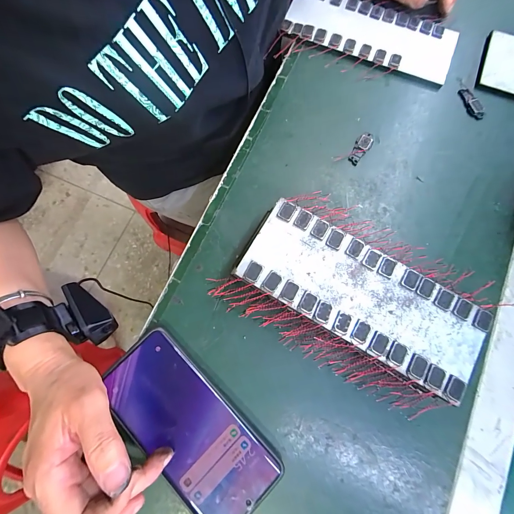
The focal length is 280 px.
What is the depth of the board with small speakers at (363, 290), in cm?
23.2
